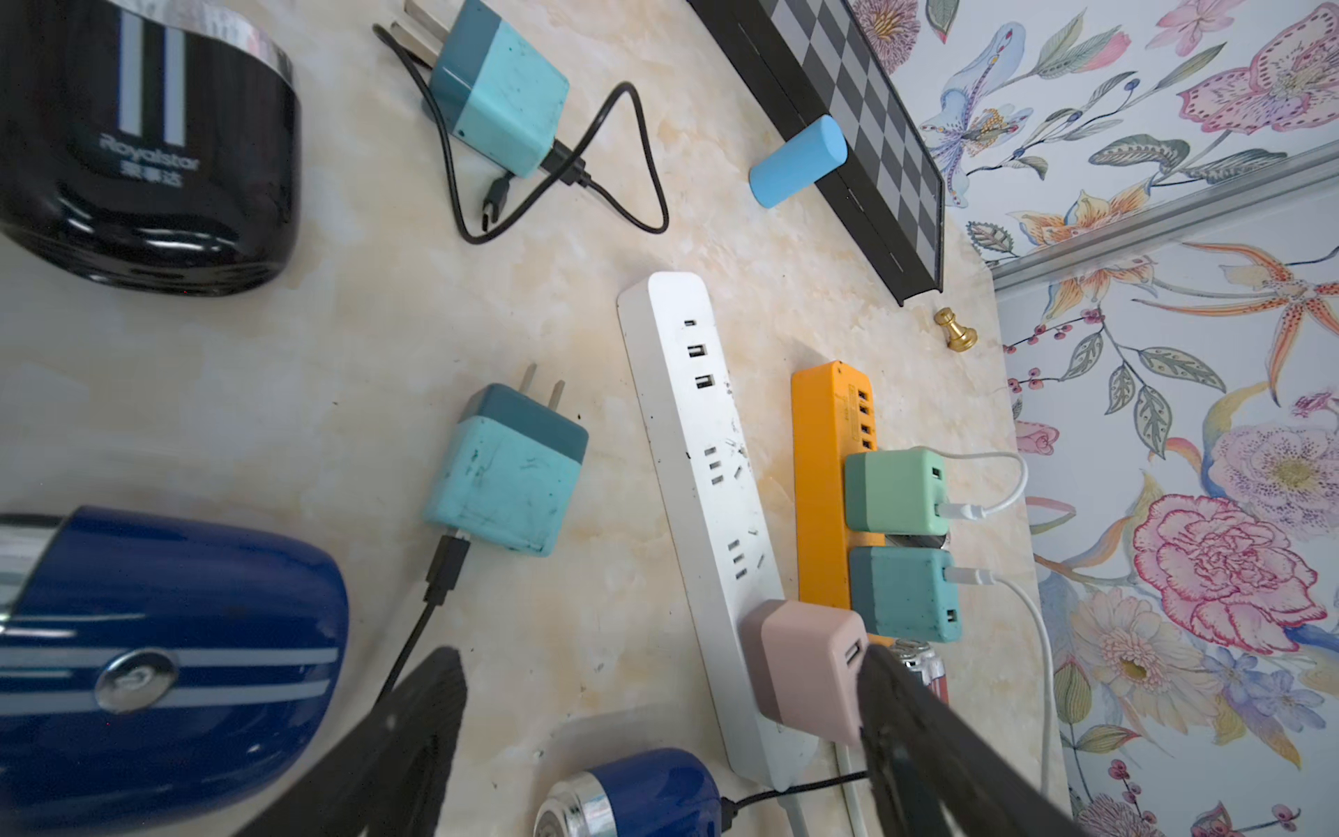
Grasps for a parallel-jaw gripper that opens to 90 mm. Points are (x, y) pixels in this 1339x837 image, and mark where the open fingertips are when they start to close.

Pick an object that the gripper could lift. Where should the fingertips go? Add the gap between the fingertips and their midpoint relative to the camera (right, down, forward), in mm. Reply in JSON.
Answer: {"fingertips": [[383, 493], [557, 557]], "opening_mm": 63, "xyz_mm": [-63, 38, 161]}

